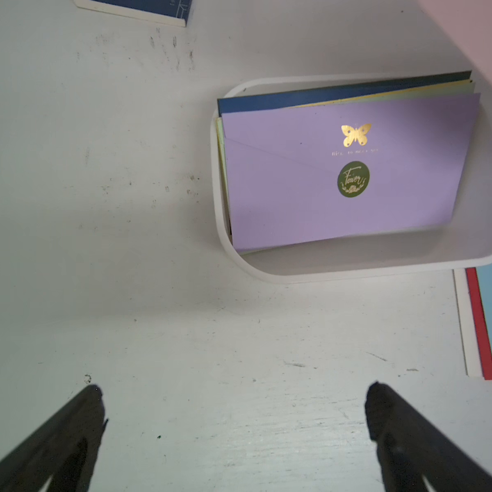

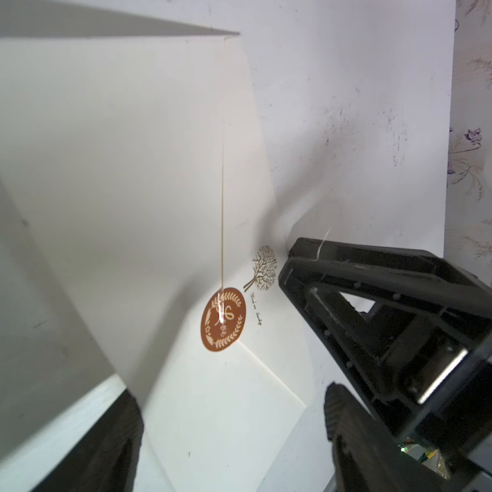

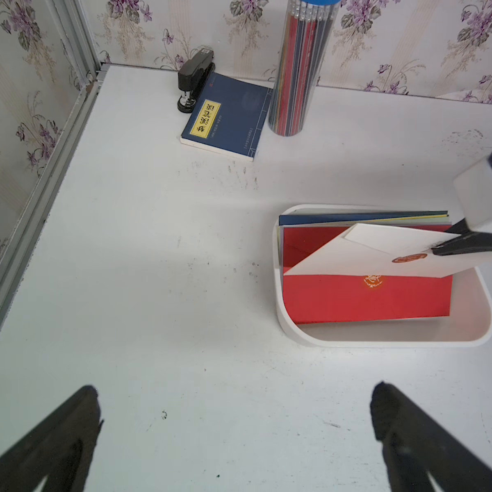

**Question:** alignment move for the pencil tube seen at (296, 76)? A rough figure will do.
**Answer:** right: 79 millimeters, up: 109 millimeters

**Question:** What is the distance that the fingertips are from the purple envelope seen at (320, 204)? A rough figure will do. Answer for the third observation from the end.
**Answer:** roughly 179 millimeters

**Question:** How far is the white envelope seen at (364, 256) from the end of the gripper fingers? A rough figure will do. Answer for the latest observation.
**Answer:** roughly 207 millimeters

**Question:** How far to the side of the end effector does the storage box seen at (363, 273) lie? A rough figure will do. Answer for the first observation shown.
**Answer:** right: 101 millimeters

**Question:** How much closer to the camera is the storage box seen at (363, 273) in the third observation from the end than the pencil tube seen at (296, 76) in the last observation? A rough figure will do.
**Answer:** 173 millimeters

